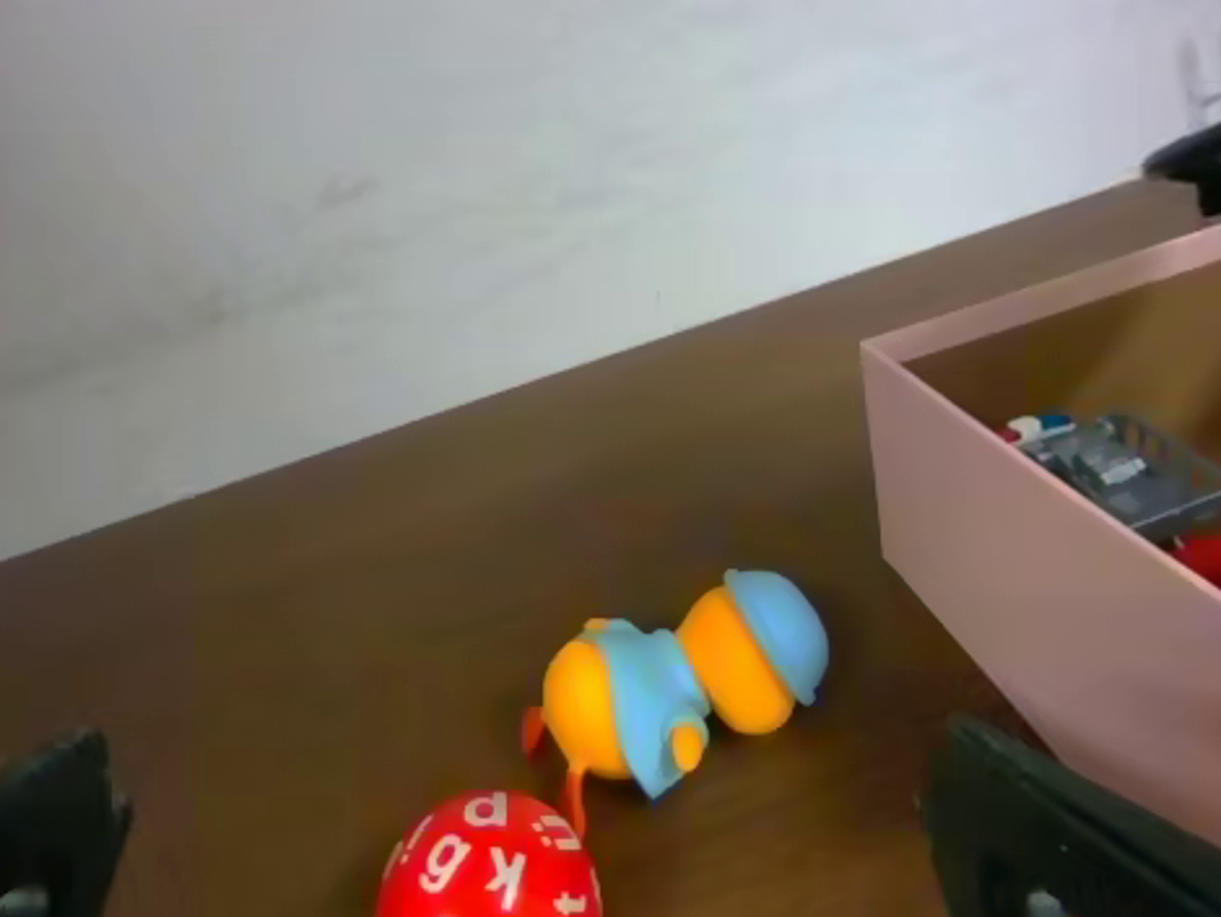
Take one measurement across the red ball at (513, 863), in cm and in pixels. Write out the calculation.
True span ≈ 5.5 cm
Opposite edges: (388, 863), (591, 863)
Span in the image = 591 − 388 = 203 px
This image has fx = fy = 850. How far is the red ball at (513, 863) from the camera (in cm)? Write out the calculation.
Depth = focal length × true span / span in the image = 850 × 5.5 / 203 = 23.0 cm
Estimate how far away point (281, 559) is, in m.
0.512
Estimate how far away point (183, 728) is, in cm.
39.9
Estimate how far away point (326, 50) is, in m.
0.518
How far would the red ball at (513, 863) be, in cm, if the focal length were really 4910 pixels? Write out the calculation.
Depth = focal length × true span / span in the image = 4910 × 5.5 / 203 = 133.0 cm
